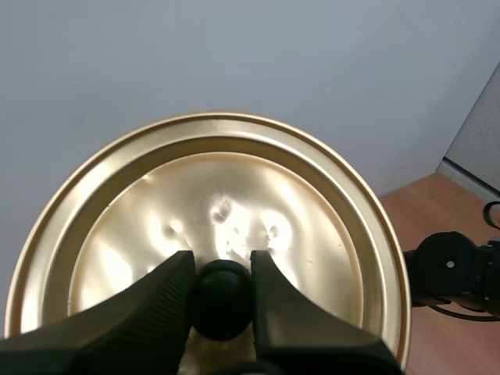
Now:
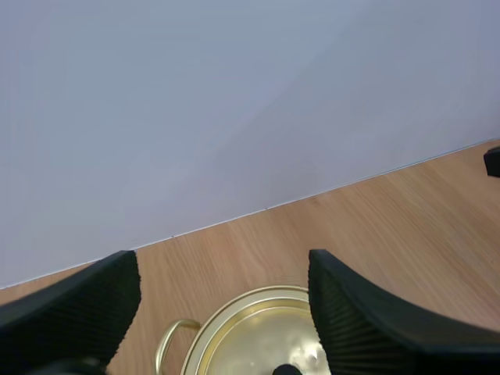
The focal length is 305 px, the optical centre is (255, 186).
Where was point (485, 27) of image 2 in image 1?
[362, 127]
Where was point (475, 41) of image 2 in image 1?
[356, 136]
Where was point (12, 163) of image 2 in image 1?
out of view
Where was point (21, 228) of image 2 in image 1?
out of view
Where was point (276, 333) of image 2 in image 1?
out of view
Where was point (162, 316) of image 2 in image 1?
out of view
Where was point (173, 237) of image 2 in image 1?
hidden
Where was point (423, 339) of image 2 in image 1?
on the gripper
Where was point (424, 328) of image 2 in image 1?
on the gripper
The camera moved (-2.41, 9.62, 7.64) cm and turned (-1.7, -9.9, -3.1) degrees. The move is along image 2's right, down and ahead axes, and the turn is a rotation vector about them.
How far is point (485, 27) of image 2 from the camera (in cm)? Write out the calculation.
Same point in image 1: (362, 127)
Lens distortion: small
Corrected for the turn = (362, 127) rotated by (1.7, 9.9, 3.1) degrees = (430, 120)
Disparity in y = 120 - 27 = 93 px
Pixels from centre = 120 - 186 = -66 px
Depth = (focal length × move down - pixels from centre × move ahead) / disparity = (305 × 9.62 - (-66) × 7.64) / 93 = (2934.1 - (-504.24)) / 93 = 3438.34 / 93 = 37.0 cm
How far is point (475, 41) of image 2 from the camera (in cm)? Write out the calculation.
Same point in image 1: (356, 136)
Lens distortion: small
Corrected for the turn = (356, 136) rotated by (1.7, 9.9, 3.1) degrees = (423, 130)
Disparity in y = 130 - 41 = 89 px
Pixels from centre = 130 - 186 = -56 px
Depth = (focal length × move down - pixels from centre × move ahead) / disparity = (305 × 9.62 - (-56) × 7.64) / 89 = (2934.1 - (-427.84)) / 89 = 3361.94 / 89 = 37.8 cm
